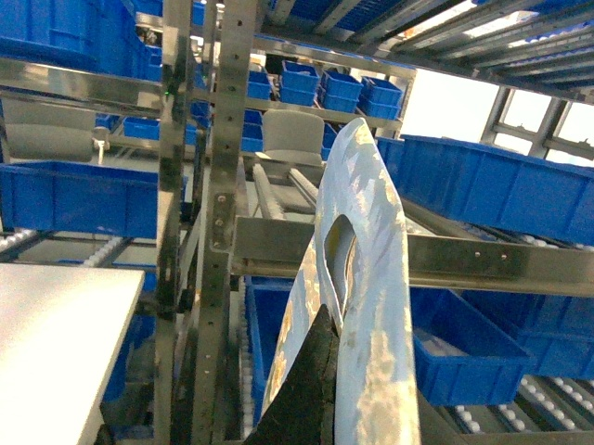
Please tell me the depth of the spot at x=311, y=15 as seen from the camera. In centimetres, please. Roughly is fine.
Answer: 112
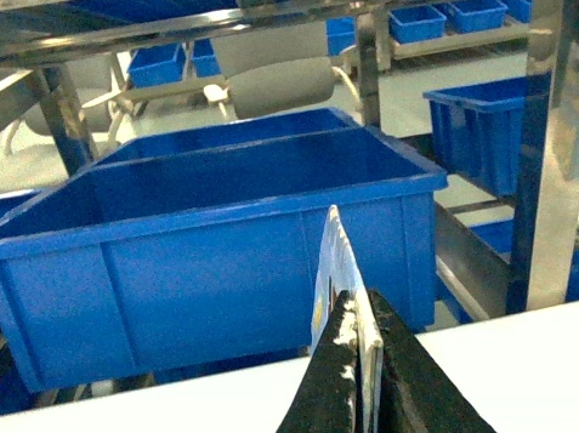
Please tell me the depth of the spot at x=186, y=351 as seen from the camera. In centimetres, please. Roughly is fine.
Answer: 52
